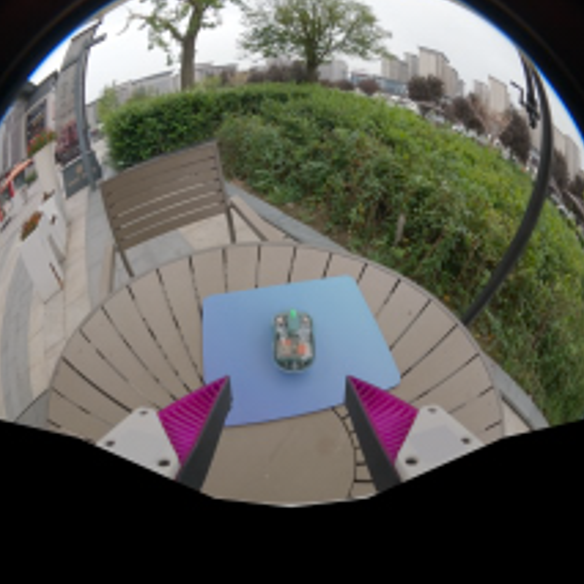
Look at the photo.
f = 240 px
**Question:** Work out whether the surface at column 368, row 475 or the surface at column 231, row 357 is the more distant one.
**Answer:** the surface at column 231, row 357

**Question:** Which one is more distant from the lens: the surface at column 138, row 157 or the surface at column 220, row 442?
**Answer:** the surface at column 138, row 157

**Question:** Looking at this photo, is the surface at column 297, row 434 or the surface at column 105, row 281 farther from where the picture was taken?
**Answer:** the surface at column 105, row 281

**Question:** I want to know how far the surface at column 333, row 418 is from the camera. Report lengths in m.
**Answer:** about 0.268 m

